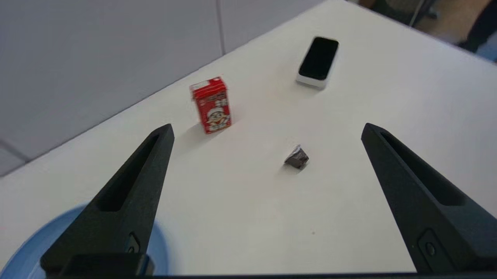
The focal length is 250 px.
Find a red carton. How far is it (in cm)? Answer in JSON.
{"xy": [209, 92], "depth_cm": 36.8}
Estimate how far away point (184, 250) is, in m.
0.324
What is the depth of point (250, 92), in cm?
48.6
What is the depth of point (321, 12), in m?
0.647
